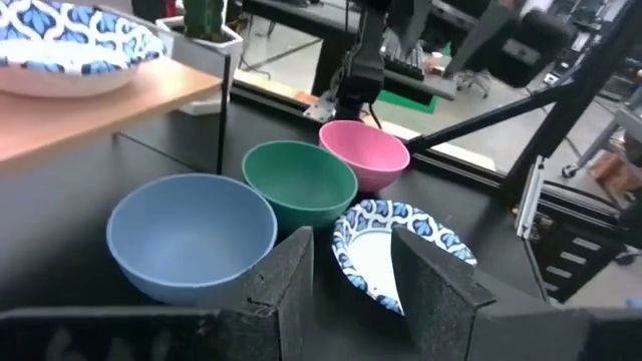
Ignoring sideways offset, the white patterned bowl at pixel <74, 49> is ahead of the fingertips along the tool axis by 0.28 m.
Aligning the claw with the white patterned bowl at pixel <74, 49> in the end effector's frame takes 0.28 m left and 0.07 m up.
